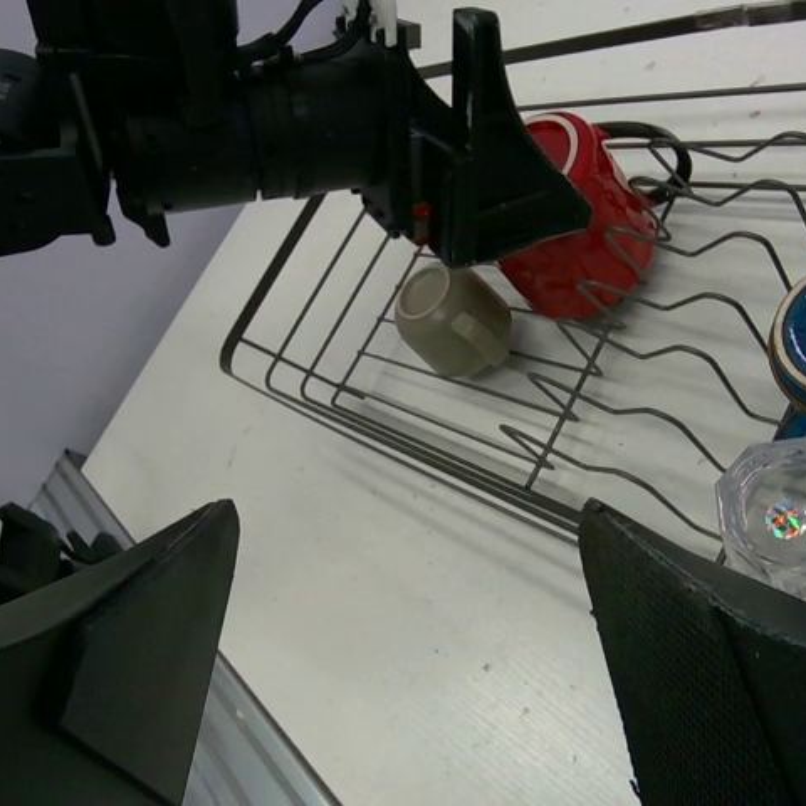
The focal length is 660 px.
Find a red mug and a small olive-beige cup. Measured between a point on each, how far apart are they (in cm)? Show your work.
Red mug: pixel (563, 272), depth: about 36.9 cm
Small olive-beige cup: pixel (452, 318), depth: about 39.7 cm
Gap across the image: about 6.4 cm
Depth gap = 39.7 - 36.9 = 2.8 cm
Total distance = sqrt(gap across the image^2 + depth gap^2) = sqrt(6.4^2 + 2.8^2) = 7.0 cm
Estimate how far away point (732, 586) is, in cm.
9.0
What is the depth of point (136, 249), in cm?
77.7
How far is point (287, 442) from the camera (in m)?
0.55
